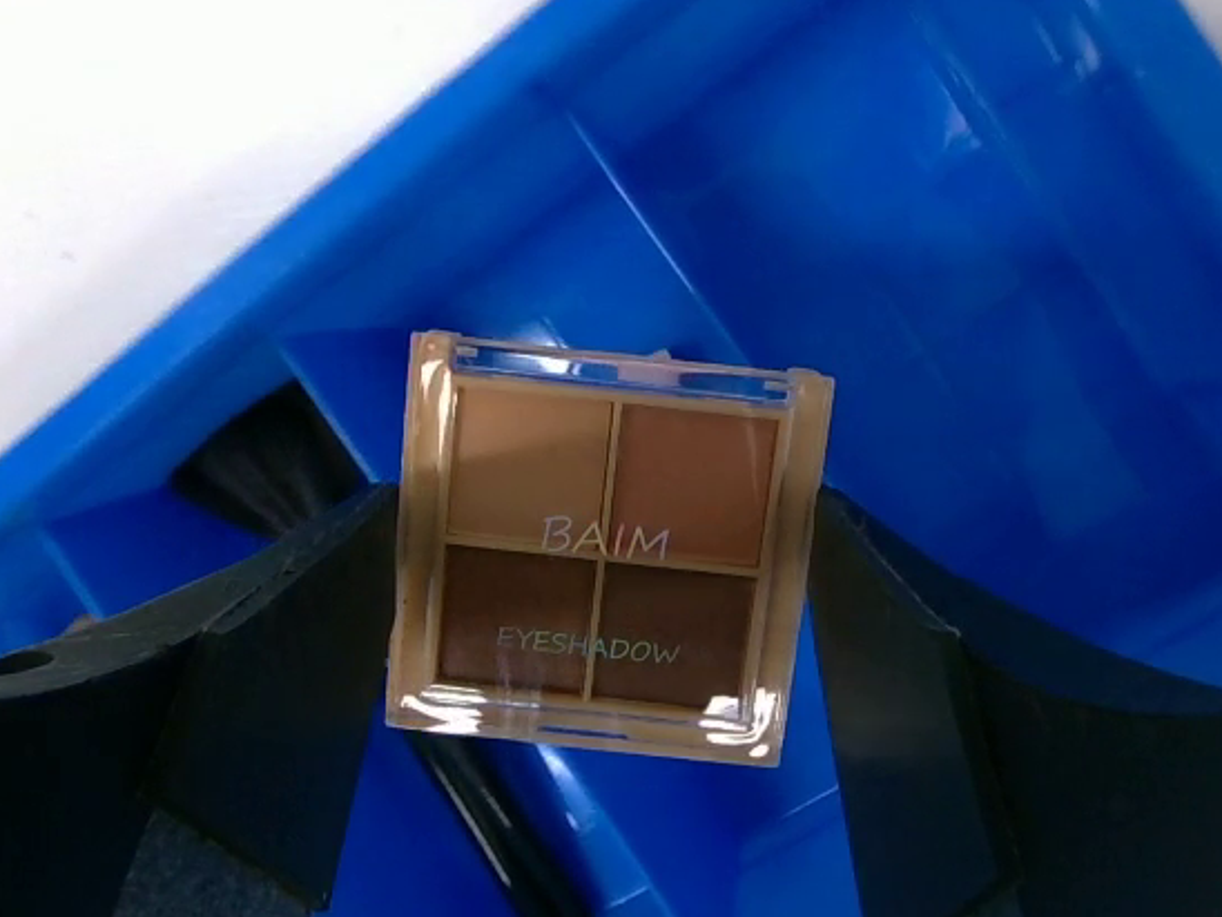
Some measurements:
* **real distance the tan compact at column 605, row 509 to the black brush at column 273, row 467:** 13 centimeters.
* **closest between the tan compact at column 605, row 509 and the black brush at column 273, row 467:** The tan compact.
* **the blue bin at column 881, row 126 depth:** 22 centimeters.
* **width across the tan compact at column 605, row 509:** 7 centimeters.
